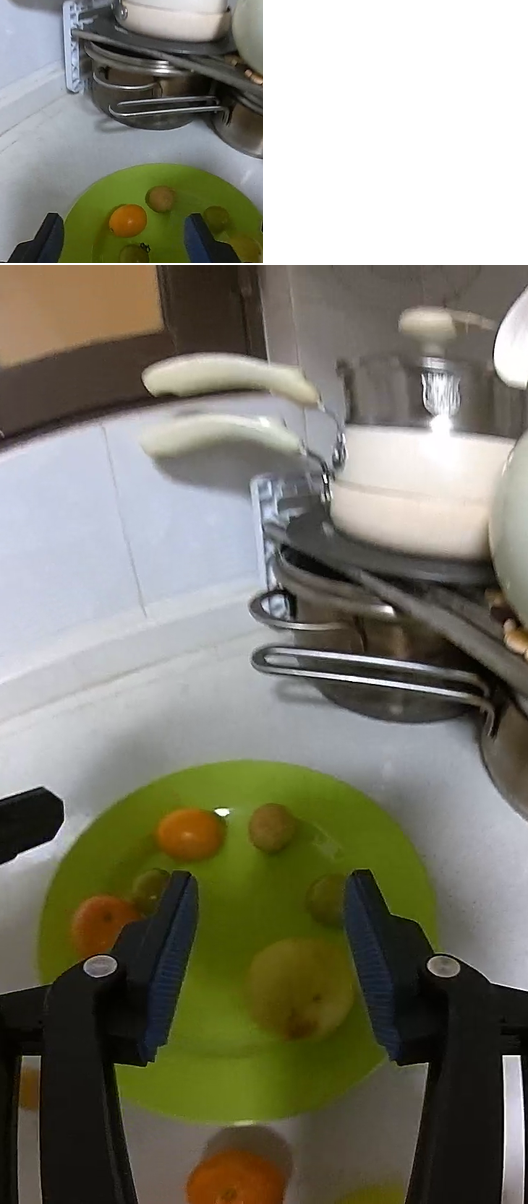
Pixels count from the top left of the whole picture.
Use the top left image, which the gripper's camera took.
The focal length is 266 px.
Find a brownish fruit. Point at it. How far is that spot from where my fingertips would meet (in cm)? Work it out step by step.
Where the fingertips would meet: at (123, 220), depth ≈ 13.1 cm
Brownish fruit: at (160, 199), depth ≈ 26.9 cm
Ahead = object depth - fingertip depth = 26.9 - 13.1 = 13.8 cm
Right of the fingertips ≈ 3.8 cm
Down from the fingertips ≈ 1.4 cm
Total distance = √(ahead² + right² + down²) = √(13.8² + 3.8² + 1.4²) = 14.4 cm
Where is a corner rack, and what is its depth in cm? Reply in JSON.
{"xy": [75, 53], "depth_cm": 39.2}
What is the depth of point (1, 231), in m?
0.255
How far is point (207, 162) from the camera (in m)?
0.348
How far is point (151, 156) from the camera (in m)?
0.351
